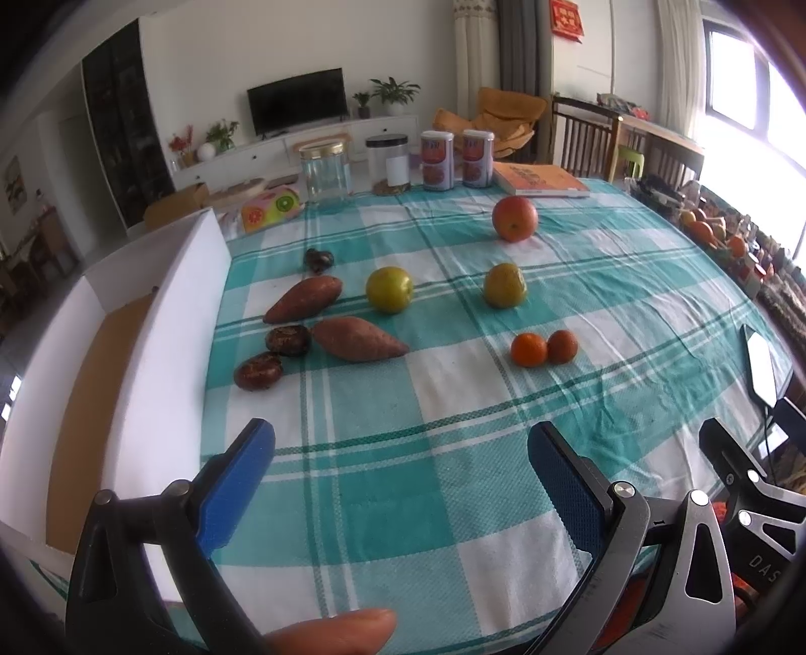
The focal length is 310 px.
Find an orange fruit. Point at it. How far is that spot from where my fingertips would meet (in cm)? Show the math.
Where the fingertips would meet: pixel (398, 415), depth ≈ 13.1 cm
Orange fruit: pixel (530, 348), depth ≈ 25.5 cm
Ahead = object depth - fingertip depth = 25.5 - 13.1 = 12.4 cm
Right of the fingertips ≈ 11.5 cm
Down from the fingertips ≈ -2.2 cm
Distance = √(ahead² + right² + down²) = √(12.4² + 11.5² + (-2.2)²) = 17.1 cm
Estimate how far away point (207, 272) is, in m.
0.340
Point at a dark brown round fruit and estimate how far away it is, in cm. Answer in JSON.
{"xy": [261, 369], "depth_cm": 25.3}
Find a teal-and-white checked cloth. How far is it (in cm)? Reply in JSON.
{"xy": [401, 494], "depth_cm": 20.0}
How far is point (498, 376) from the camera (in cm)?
26.2
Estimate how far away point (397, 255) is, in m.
0.409
